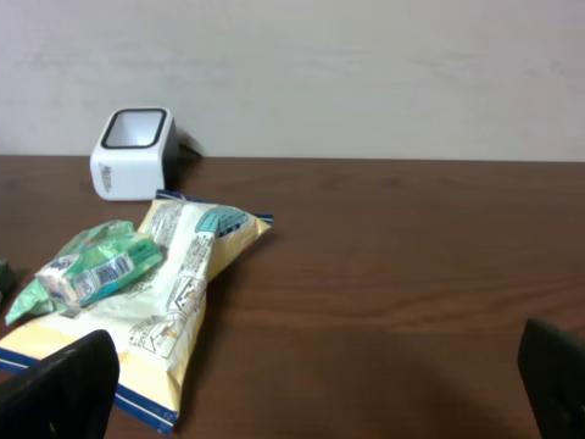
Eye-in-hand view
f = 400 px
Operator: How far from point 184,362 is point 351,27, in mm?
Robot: 448
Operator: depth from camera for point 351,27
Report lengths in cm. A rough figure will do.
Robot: 51
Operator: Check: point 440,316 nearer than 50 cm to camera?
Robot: yes
